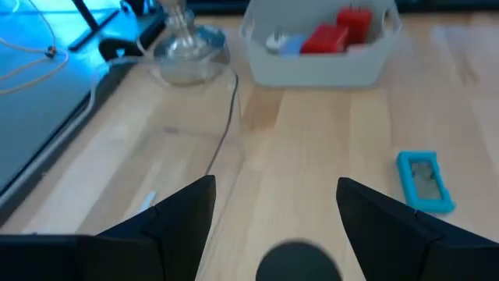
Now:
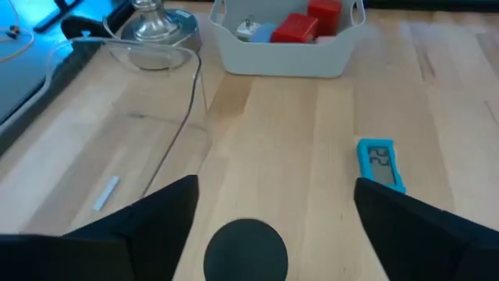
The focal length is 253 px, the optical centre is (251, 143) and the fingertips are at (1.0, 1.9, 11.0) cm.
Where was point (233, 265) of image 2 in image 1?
out of view
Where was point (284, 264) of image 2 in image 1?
out of view
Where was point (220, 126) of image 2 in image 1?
[252, 140]
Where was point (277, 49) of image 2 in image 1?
[308, 61]
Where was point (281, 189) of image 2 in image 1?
[318, 204]
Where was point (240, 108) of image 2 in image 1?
[272, 121]
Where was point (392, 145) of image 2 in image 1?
[435, 158]
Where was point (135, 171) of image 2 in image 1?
[171, 185]
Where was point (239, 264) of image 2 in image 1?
out of view
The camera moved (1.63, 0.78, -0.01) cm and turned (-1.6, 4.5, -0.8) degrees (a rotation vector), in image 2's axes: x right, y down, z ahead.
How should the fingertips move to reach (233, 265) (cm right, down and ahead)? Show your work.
Match in image 1: out of view, so can't triangulate
Depth by eye: about 13.3 cm
Right of the camera = (x - centre x) * depth / focal length = (233 - 251) * 13.3 / 253 = -0.9 cm
Down from the camera = (y - centre y) * depth / focal length = (265 - 143) * 13.3 / 253 = 6.4 cm
From the fingertips = (right, down, depth) - fingertips = (-0.9, 6.4, 13.3) - (1.0, 1.9, 11.0) = (-1.9, 4.5, 2.3) cm
Between the fingers? no
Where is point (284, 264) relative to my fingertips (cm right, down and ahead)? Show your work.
Match in image 1: out of view, so can't triangulate
Depth by eye: about 13.4 cm
Right of the camera = (x - centre x) * depth / focal length = (284 - 251) * 13.4 / 253 = 1.7 cm
Down from the camera = (y - centre y) * depth / focal length = (264 - 143) * 13.4 / 253 = 6.4 cm
From the fingertips = (right, down, depth) - fingertips = (1.7, 6.4, 13.4) - (1.0, 1.9, 11.0) = (0.7, 4.5, 2.4) cm
Between the fingers? no
